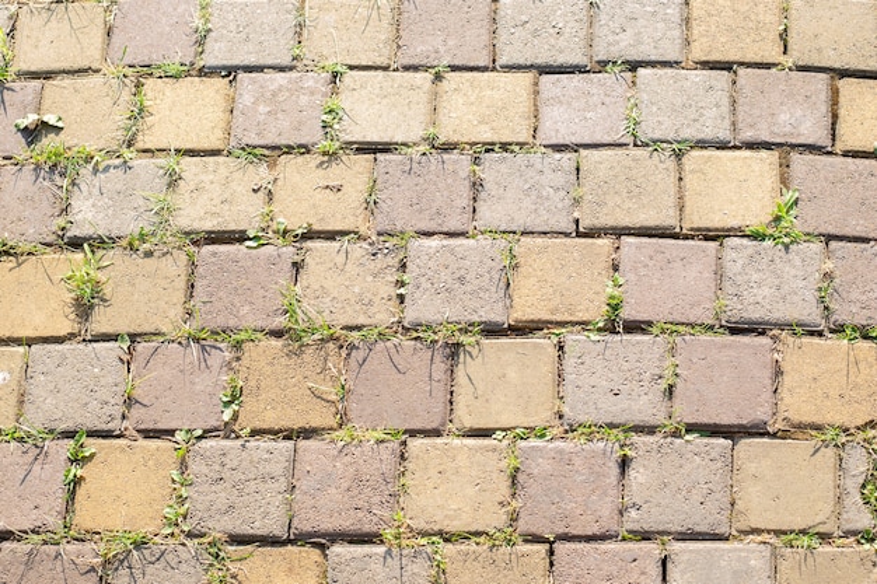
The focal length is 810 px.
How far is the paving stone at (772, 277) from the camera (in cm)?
258.6
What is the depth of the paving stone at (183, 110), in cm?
279.5
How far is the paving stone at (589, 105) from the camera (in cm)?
273.6
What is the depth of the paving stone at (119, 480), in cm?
251.4
